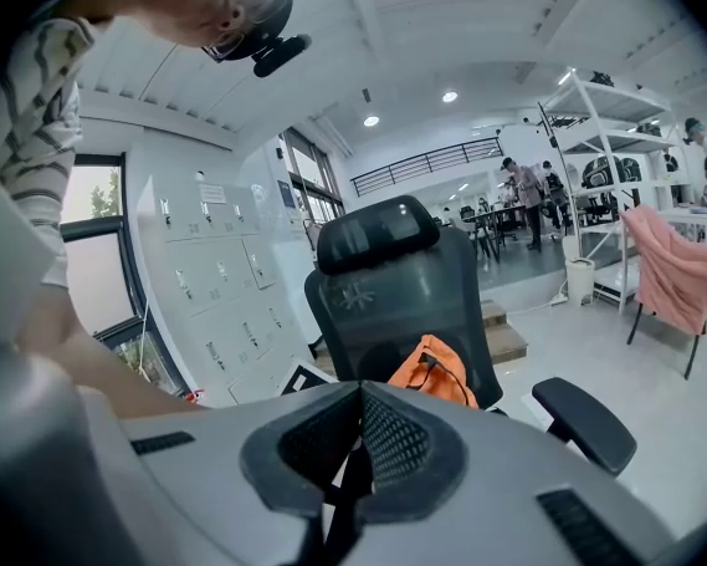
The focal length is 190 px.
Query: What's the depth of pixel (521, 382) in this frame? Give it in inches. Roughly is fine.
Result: 32 in
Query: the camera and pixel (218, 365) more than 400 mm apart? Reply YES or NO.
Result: YES
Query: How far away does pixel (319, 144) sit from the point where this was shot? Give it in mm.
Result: 4637 mm
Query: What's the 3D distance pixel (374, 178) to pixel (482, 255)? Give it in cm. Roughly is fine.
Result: 336 cm
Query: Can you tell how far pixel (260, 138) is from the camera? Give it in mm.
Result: 1793 mm
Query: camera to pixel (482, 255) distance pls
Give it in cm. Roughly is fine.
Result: 280 cm
